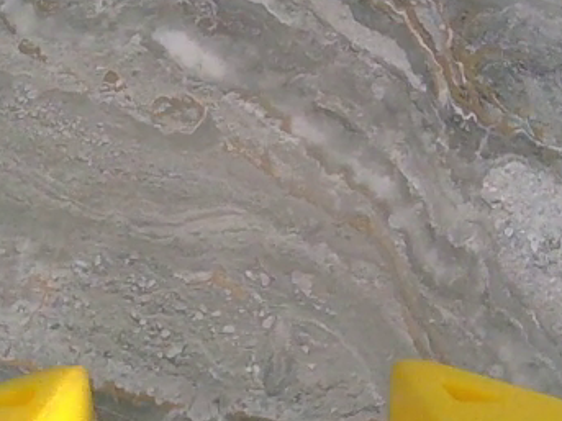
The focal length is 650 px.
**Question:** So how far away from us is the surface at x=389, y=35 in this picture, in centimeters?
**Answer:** 27.8

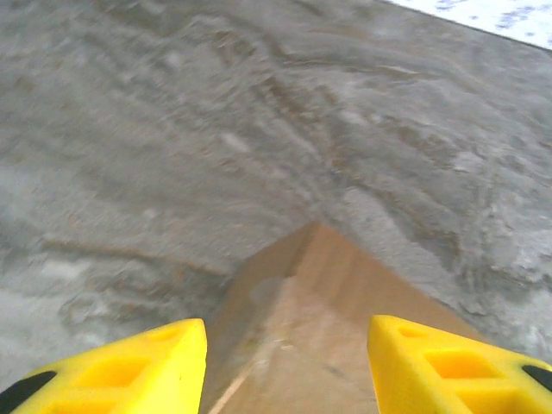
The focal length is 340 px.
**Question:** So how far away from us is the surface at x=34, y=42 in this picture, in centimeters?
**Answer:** 32.4

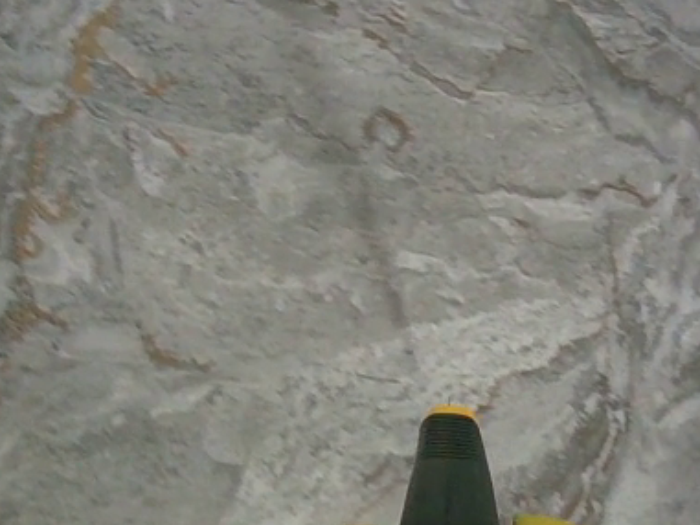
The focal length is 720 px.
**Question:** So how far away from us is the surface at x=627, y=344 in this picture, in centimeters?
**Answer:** 25.1

